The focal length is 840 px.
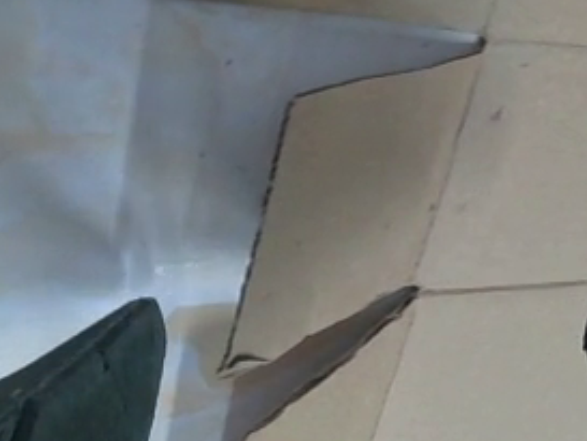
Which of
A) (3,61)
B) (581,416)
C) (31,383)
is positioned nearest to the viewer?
(31,383)

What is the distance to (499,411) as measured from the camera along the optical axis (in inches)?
8.91

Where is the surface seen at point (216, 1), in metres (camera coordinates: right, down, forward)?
(-0.012, -0.035, 0.137)

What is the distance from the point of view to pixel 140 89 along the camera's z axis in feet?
0.464

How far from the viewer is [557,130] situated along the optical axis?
0.583 feet

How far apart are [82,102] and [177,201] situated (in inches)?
1.02

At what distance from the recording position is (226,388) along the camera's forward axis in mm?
186

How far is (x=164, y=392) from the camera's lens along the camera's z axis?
180 millimetres

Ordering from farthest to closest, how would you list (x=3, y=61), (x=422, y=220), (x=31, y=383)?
1. (x=422, y=220)
2. (x=3, y=61)
3. (x=31, y=383)

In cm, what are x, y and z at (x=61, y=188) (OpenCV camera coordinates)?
(-3.9, -0.5, 14.6)

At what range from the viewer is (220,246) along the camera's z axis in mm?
164

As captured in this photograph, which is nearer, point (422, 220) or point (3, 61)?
point (3, 61)

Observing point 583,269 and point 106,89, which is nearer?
point 106,89

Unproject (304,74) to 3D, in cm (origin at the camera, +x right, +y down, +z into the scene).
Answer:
(0.2, -2.6, 15.0)

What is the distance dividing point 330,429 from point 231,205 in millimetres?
72

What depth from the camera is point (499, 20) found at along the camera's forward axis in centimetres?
15.8

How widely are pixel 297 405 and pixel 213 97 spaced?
8.0 cm

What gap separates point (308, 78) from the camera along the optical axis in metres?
0.151

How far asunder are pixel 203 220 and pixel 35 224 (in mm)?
29

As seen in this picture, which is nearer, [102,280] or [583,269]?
[102,280]

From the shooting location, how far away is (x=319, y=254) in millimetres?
174

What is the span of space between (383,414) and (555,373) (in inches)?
2.09
